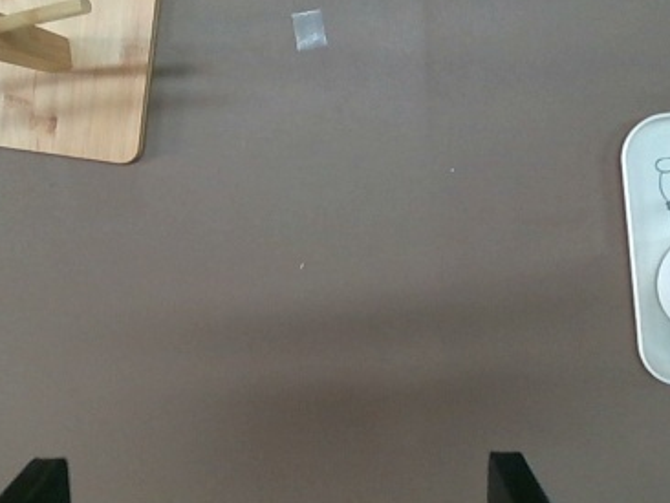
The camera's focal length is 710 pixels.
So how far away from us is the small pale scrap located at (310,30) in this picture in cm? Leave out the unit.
56.0
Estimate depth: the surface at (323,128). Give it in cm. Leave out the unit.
57.0
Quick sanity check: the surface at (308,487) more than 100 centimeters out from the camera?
no
